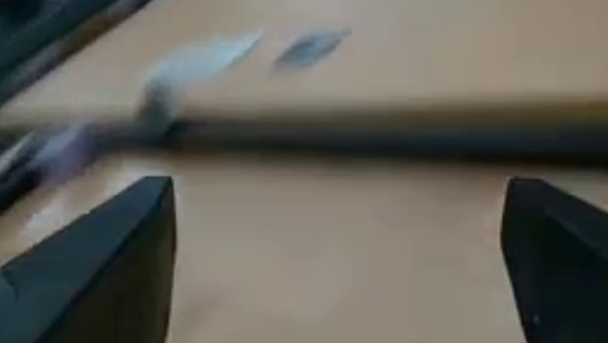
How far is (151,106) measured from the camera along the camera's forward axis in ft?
2.370

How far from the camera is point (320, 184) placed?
518mm

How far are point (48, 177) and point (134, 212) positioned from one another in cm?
71.4

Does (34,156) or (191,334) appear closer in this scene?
(191,334)

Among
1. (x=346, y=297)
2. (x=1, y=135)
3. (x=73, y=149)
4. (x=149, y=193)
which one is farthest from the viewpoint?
(x=1, y=135)

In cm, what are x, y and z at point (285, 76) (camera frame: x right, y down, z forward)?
(-1.8, -8.9, 71.1)

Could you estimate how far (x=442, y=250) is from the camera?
40.7cm

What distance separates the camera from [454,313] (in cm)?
36.3

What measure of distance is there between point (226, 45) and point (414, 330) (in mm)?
581

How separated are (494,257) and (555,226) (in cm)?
30.3

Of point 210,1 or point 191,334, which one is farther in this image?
point 210,1

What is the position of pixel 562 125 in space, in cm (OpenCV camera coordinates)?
(14.7, -2.7, 44.3)

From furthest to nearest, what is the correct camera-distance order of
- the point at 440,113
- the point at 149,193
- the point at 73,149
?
the point at 73,149 > the point at 440,113 > the point at 149,193

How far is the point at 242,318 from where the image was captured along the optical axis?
43.0 cm

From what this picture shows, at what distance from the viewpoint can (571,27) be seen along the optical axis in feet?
1.810

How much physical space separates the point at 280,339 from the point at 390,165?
0.148 m

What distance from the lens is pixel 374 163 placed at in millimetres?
511

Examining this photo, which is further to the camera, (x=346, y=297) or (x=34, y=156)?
(x=34, y=156)

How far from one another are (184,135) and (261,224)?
186mm

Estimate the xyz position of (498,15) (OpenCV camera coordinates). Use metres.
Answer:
(0.158, -0.128, 0.621)

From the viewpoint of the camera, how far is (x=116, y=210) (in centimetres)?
9.2

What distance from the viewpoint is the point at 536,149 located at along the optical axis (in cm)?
42.9

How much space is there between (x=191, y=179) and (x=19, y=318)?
0.550 m
